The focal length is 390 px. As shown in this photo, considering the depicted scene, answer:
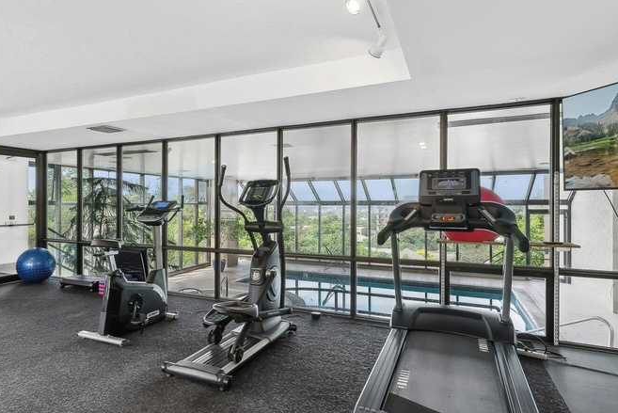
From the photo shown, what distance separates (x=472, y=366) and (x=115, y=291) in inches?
121

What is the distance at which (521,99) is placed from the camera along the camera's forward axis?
13.7ft

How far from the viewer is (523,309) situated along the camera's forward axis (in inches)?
180

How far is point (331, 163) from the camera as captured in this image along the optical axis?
16.9 ft

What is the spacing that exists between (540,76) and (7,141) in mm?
6797

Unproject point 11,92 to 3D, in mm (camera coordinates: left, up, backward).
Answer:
(3347, 1286, -3839)

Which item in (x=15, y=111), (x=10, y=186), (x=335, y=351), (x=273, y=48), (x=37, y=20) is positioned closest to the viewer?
(x=37, y=20)

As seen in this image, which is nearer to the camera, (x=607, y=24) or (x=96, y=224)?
(x=607, y=24)

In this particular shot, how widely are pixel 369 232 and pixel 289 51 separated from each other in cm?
246

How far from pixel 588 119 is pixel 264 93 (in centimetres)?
271

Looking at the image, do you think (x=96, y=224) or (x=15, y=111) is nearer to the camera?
(x=15, y=111)

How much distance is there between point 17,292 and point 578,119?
23.3 feet

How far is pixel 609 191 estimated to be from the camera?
13.5ft

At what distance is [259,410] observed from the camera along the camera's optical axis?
2544 millimetres

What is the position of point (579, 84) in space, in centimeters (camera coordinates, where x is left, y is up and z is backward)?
(-220, 103, -367)

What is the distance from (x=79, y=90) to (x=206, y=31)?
7.00ft

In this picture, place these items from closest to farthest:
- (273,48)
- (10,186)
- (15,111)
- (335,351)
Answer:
(273,48) → (335,351) → (15,111) → (10,186)

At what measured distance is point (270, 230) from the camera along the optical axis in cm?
388

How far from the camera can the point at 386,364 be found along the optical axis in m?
2.77

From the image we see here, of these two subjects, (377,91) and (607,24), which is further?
(377,91)

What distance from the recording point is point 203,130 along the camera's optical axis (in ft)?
16.8

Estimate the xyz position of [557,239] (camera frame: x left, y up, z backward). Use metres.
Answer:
(-2.26, -0.30, -4.11)

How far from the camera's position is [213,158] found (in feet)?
18.2
